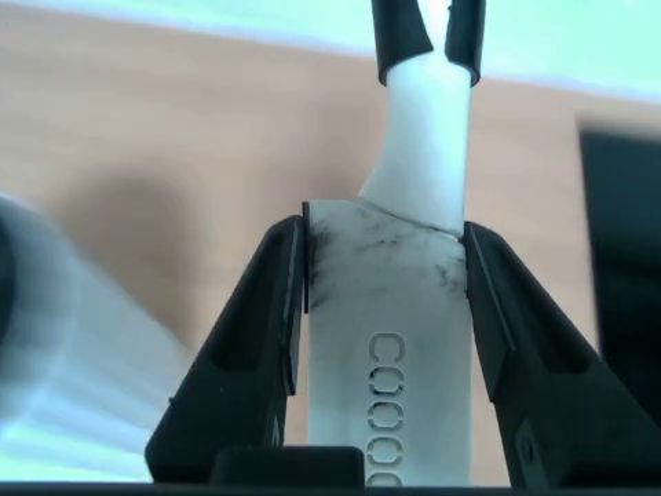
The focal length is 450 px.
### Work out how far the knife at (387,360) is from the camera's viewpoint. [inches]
5.3 in, roughly.

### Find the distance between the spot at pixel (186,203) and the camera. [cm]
It's roughly 45.6 cm from the lens.

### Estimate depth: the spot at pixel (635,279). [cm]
It's roughly 39.1 cm from the lens.

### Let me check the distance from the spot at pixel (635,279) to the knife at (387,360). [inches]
Around 14.3 in, point to point.

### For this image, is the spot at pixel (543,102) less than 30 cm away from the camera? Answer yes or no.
No

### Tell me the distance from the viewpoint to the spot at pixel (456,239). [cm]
14.7 cm.

